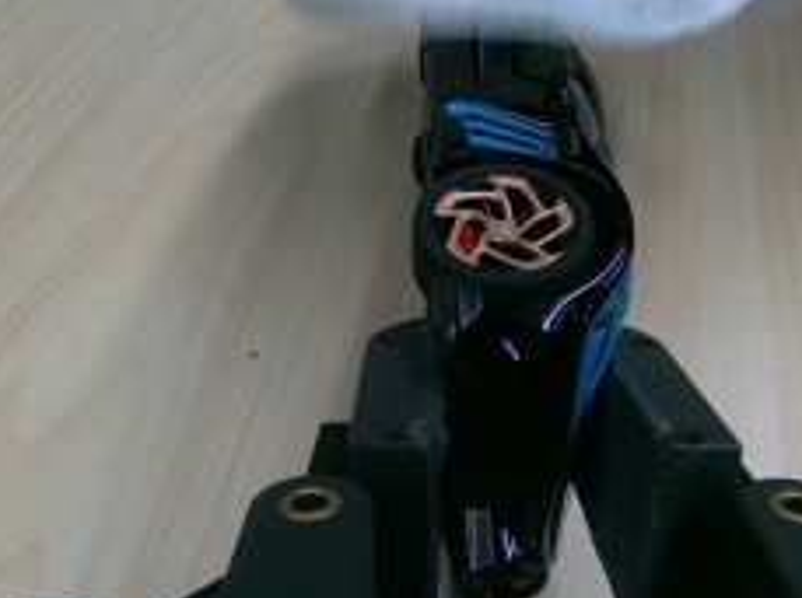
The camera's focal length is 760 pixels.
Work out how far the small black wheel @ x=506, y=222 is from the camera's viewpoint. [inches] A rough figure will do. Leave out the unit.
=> 3
